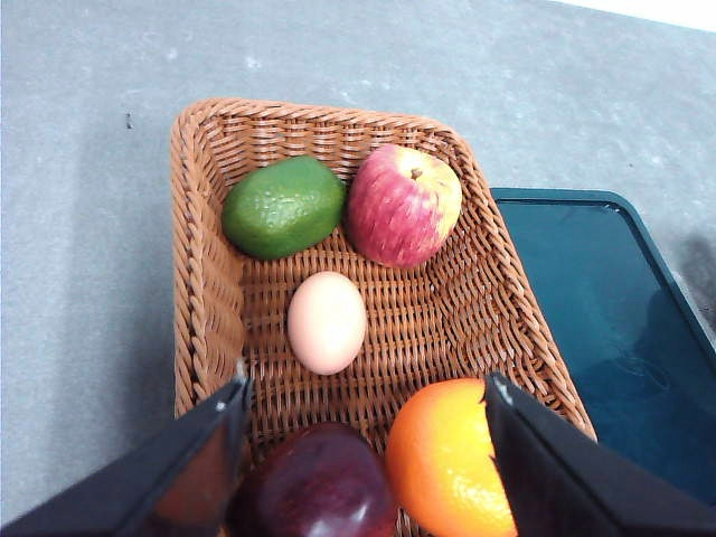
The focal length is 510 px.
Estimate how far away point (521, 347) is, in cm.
29.1
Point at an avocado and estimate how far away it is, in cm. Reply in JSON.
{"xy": [282, 206], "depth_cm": 28.6}
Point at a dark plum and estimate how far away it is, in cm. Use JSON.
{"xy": [319, 488], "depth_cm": 20.2}
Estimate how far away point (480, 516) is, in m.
0.22
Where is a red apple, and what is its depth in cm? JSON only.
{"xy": [403, 206], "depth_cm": 29.5}
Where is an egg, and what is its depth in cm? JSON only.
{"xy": [326, 321], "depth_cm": 27.1}
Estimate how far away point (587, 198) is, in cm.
45.8
